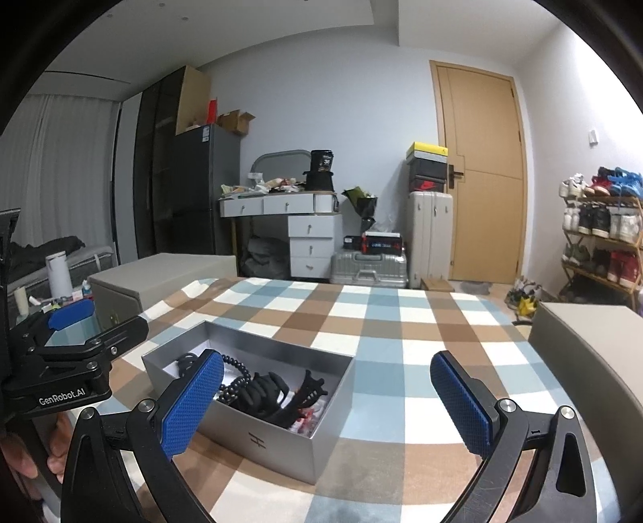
Prompt: Which one's further back, the point at column 144, row 235 or the box @ column 265, row 439? Answer in a sentence.
Response: That would be the point at column 144, row 235.

Prompt: What depth does the camera see the point at column 234, row 92 at? Tell me briefly.
Response: Roughly 6.4 ft from the viewpoint.

Prompt: Which one is less deep in the scene, the point at column 199, row 289 or the point at column 468, row 262? Answer in a sentence.
Response: The nearer one is the point at column 199, row 289.

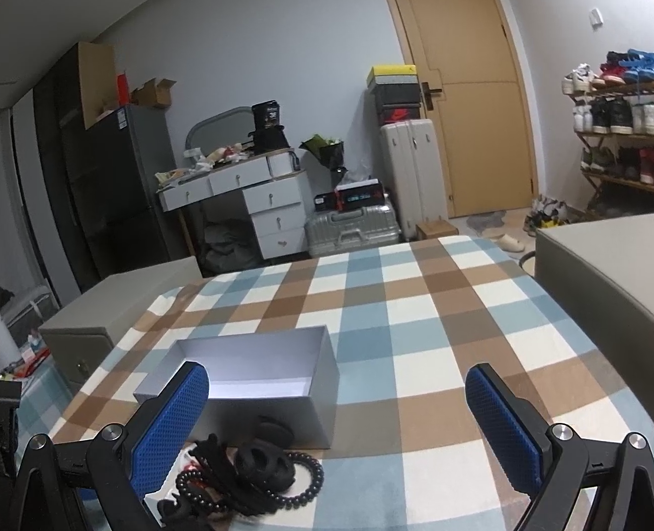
Prompt: Which one's further back, the point at column 152, row 326 or the box @ column 250, row 378? Answer in a sentence.
Response: That would be the point at column 152, row 326.

Prompt: What depth does the camera see the point at column 137, row 306 at? Tell me briefly.
Response: Roughly 1.8 ft from the viewpoint.

Prompt: Which one is less deep in the scene, the point at column 203, row 115 or the point at column 113, row 122? Answer in a sentence.
Response: The nearer one is the point at column 113, row 122.

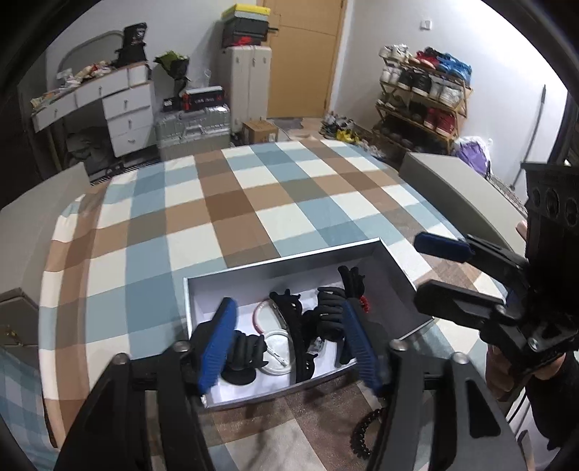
Prompt: Which one's further back, the point at column 144, row 298 or the table @ column 253, row 203? Answer in a sentence.
Response: That would be the table @ column 253, row 203.

Prompt: What depth does the camera see the point at column 362, row 88 at? Tell me briefly.
Response: Roughly 5.5 ft from the viewpoint.

Prompt: Which one is less deep in the scene, the long curved clip @ column 295, row 333 or the point at column 276, row 78? Answer in a sentence.
Response: The nearer one is the long curved clip @ column 295, row 333.

